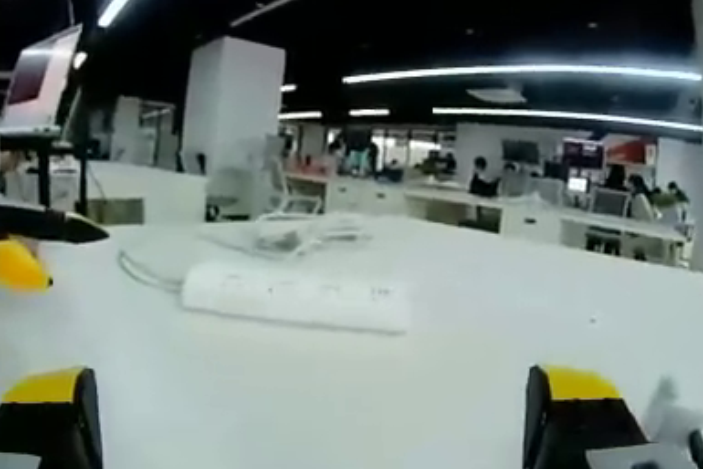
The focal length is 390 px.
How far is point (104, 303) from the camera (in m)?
0.32
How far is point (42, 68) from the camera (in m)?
0.74
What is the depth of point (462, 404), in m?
0.21
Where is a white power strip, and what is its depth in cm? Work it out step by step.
Pixel: (285, 294)
Edges: (186, 280), (410, 311)
Span in pixels = sqrt((410 - 186)**2 + (311 - 280)**2) = 226 px
Physical span ~ 20.2 cm
Distance = focal length * physical span / span in pixels = 390 * 20.2 / 226 = 34.9 cm
